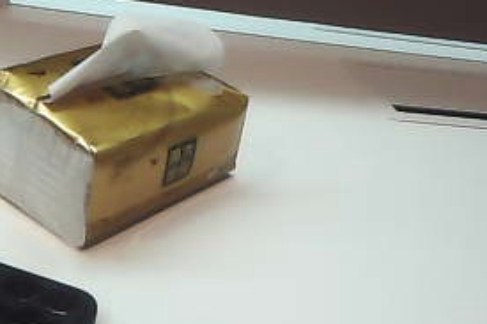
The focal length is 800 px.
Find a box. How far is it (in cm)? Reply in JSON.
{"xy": [103, 146], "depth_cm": 38.9}
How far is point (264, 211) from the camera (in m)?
0.480
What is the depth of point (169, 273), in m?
0.410
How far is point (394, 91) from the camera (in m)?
0.689
